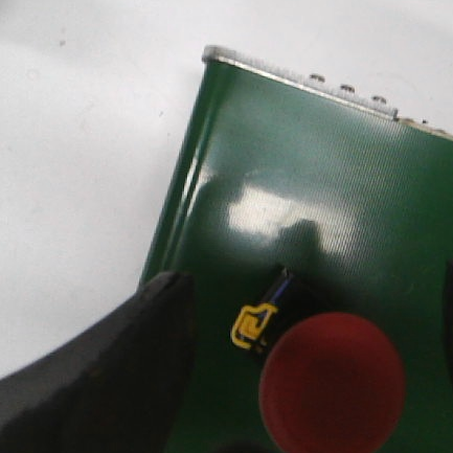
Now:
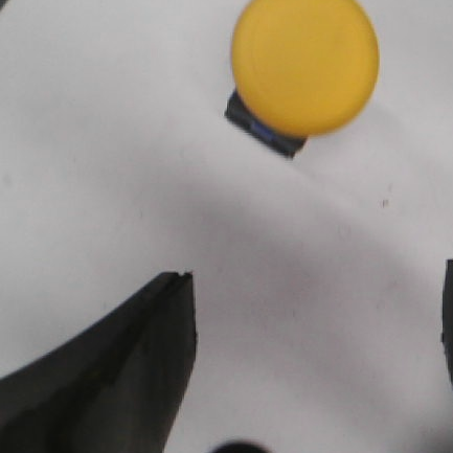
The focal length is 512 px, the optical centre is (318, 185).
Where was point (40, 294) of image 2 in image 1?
out of view
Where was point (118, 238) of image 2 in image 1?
out of view
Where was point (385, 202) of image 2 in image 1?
[62, 46]
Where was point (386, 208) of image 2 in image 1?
[64, 51]
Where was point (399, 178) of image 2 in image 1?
[67, 24]
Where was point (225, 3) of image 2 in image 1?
out of view
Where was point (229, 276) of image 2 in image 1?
out of view
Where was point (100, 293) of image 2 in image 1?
out of view
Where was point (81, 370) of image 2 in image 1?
on the gripper
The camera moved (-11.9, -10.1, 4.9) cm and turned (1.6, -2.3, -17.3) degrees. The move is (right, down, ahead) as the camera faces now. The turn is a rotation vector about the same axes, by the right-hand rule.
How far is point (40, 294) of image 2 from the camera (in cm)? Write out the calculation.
In image 1: out of view, so can't triangulate
Estimated depth ≈ 19.2 cm
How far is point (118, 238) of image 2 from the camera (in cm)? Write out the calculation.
In image 1: out of view, so can't triangulate
Estimated depth ≈ 19.6 cm
